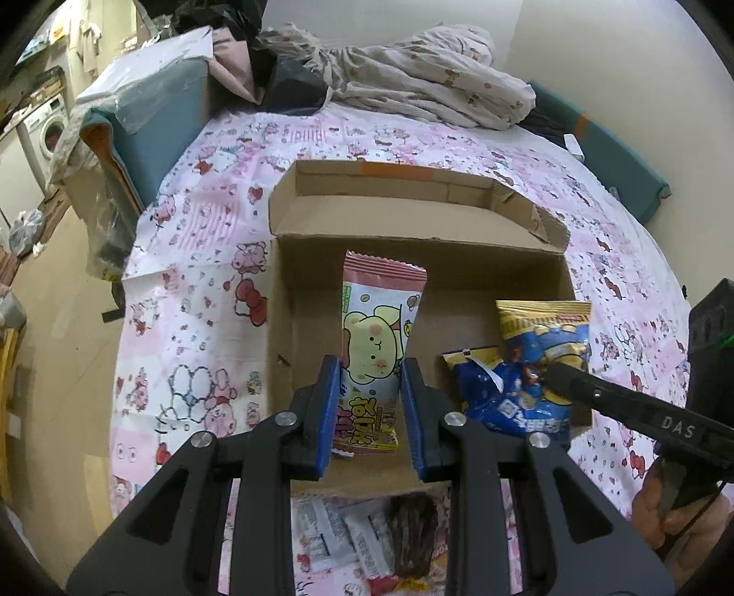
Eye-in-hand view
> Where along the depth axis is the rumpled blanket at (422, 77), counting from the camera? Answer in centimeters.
71.2
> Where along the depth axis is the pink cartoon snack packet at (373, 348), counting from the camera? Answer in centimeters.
11.6
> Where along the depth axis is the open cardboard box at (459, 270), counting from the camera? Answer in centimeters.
27.0
